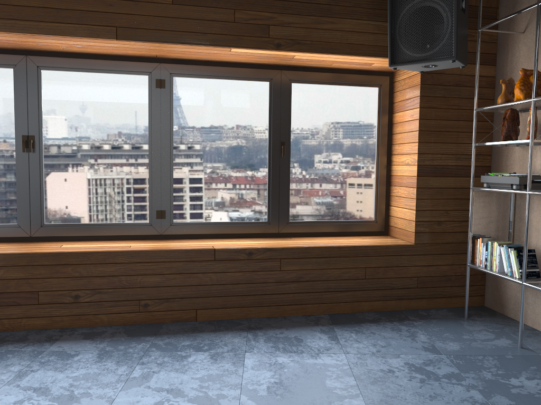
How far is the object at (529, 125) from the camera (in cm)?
307.4
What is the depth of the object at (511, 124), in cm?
327.0
